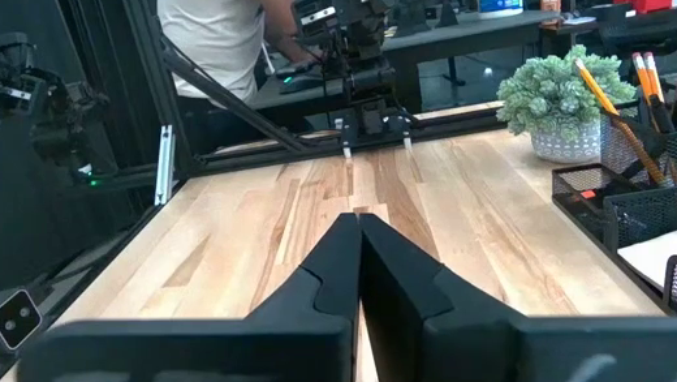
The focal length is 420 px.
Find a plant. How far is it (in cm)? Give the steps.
Position in the image: (551, 103)
Endpoints: (536, 58), (585, 124)
Size in the image = √((585 - 536)² + (124 - 58)²) = 82 px
Actual size ≈ 10.2 cm
Distance from the camera = focal length × actual size / size in the image = 420 × 10.2 / 82 = 52.2 cm
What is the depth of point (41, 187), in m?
2.129
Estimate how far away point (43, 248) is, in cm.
212.0
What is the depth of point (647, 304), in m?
0.308
